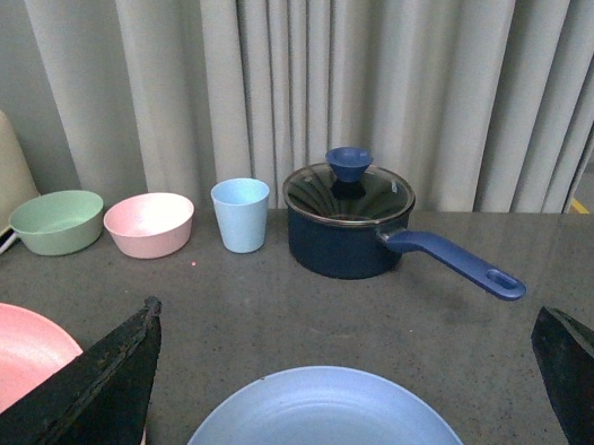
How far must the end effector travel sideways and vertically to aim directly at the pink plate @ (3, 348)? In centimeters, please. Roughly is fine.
Move 28 centimeters to the left and 23 centimeters down to align with the pink plate @ (3, 348).
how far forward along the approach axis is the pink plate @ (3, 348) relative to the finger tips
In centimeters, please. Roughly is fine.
About 21 centimeters, forward only.
